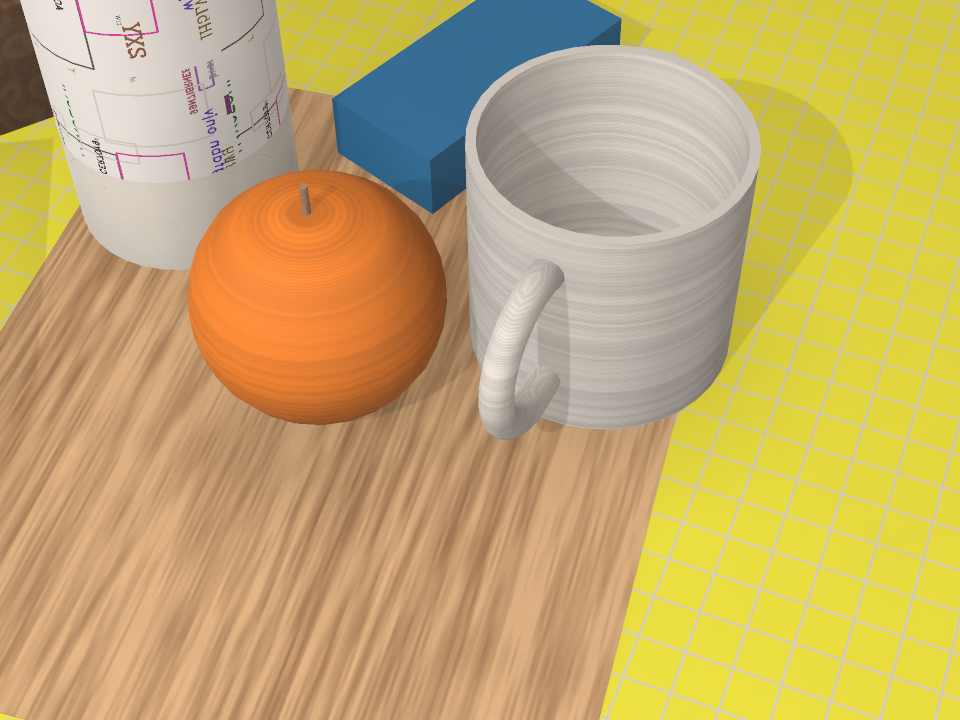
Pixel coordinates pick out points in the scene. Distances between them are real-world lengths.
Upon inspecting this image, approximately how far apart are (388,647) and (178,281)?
6.18 inches

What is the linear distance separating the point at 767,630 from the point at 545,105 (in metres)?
0.170

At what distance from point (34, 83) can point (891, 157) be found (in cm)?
30.7

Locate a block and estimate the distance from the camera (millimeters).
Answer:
(444, 85), 543 millimeters

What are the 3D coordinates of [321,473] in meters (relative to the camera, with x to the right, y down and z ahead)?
(-0.047, 0.034, 0.468)

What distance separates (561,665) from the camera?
0.426 meters

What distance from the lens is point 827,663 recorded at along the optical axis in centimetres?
42.6

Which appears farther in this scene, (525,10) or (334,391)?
(525,10)

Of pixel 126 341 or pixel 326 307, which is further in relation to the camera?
pixel 126 341

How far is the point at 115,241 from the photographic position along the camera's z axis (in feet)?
1.710

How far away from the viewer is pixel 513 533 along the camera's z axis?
45.4cm

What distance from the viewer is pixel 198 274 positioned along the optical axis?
17.61 inches

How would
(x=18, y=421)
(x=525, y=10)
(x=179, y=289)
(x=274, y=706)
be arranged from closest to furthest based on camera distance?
(x=274, y=706) → (x=18, y=421) → (x=179, y=289) → (x=525, y=10)

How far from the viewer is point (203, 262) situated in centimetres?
44.5

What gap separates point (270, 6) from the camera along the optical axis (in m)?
0.480

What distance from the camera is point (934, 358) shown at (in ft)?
1.622

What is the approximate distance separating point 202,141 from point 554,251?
128 mm

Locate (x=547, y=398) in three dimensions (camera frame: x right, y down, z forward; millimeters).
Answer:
(20, 11, 459)
